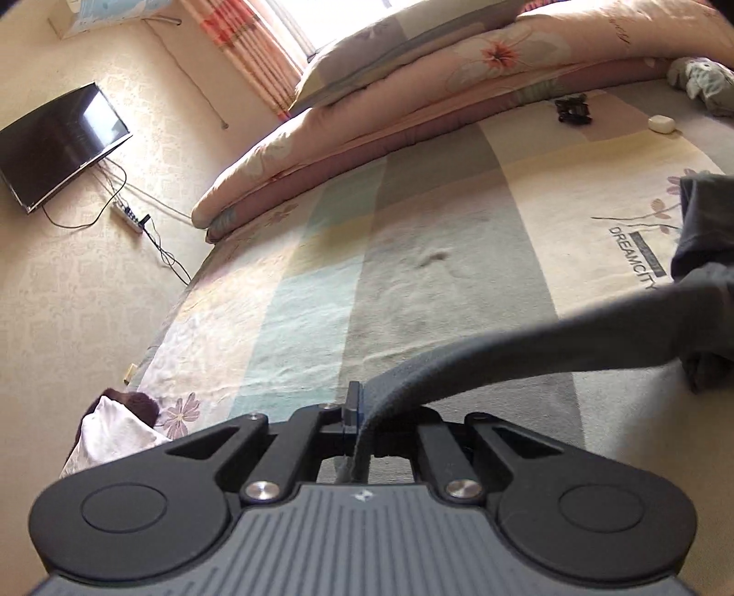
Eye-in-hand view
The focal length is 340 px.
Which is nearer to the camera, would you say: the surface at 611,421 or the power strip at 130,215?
The surface at 611,421
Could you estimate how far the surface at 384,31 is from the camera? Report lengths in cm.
61.2 cm
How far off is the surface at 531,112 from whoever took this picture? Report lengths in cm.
58.7 cm
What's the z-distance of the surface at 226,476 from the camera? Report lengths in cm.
6.7 cm
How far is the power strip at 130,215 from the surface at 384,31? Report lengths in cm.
134.4 cm
